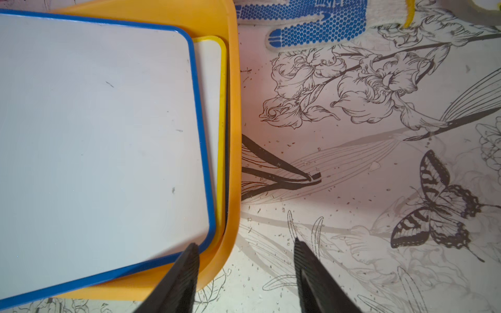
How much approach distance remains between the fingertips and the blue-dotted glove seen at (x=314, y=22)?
Approximately 184mm.
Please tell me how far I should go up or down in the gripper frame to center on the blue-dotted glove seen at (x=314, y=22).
Move the gripper 124mm up.
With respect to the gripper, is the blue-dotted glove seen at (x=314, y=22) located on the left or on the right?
Right, that's it.
